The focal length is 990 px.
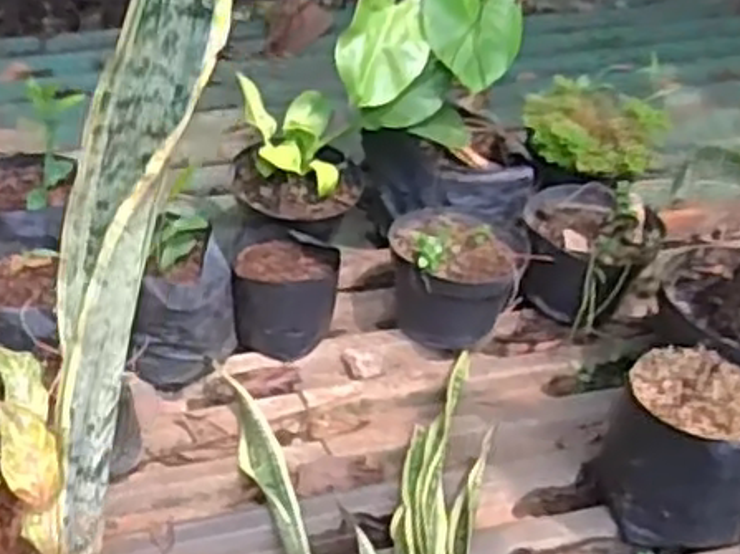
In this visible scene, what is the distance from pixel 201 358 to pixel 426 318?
0.286 meters

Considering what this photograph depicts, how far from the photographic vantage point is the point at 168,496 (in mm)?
1038

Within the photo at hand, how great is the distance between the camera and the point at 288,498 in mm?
1036

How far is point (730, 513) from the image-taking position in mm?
1050

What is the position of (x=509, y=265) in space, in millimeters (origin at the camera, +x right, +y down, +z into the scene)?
(165, -12, 1247)

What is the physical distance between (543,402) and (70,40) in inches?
45.10

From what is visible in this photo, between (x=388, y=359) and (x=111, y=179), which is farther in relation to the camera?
(x=388, y=359)

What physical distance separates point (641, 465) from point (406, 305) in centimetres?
34.8

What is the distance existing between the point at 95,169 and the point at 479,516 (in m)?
0.828

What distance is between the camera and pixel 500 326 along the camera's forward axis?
4.395ft

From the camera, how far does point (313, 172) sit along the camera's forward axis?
130.7 cm

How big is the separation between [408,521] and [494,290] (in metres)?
0.319

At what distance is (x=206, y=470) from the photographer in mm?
1072

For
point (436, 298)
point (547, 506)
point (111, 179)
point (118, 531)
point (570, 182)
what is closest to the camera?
point (111, 179)

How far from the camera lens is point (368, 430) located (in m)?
1.153

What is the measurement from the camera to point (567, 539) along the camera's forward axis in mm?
1056

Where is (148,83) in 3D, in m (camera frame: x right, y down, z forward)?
(-0.069, -0.060, 0.306)

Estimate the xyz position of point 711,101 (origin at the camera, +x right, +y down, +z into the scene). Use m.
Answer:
(0.624, -0.319, 1.995)

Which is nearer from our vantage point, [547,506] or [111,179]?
[111,179]

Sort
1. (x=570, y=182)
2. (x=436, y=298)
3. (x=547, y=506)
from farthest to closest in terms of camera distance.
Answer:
1. (x=570, y=182)
2. (x=436, y=298)
3. (x=547, y=506)

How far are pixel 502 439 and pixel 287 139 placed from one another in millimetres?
457

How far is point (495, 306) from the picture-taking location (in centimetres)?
123.0

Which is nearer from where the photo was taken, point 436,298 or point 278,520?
point 278,520
